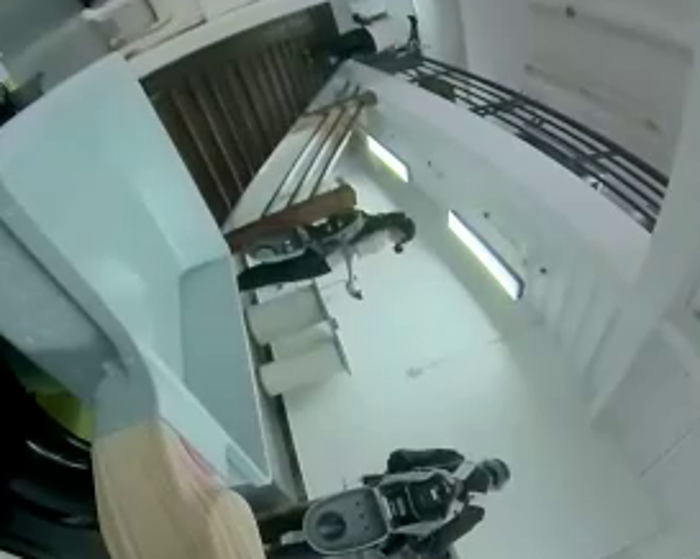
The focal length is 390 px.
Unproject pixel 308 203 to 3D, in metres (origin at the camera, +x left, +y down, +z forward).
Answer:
(0.316, -0.616, 3.251)

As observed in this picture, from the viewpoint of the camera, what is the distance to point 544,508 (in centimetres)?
242.0

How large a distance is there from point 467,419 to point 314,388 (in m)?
1.330

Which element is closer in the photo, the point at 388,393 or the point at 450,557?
the point at 450,557

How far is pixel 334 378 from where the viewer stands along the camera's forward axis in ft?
11.261

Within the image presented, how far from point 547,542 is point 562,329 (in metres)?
1.711

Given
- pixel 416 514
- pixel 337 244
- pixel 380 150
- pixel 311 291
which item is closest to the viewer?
pixel 416 514

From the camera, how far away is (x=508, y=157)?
3.289m

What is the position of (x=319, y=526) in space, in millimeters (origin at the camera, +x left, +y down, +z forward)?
(104, 1266, 1747)

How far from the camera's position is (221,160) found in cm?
329.4

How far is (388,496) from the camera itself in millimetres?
1891

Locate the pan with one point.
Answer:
[98, 229]

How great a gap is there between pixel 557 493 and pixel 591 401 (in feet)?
2.684

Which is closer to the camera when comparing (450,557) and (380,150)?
(450,557)

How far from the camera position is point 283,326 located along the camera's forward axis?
142.08 inches

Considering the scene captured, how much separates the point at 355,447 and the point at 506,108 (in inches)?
152.81

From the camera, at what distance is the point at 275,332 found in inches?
142.58

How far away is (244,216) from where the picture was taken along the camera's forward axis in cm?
366.9
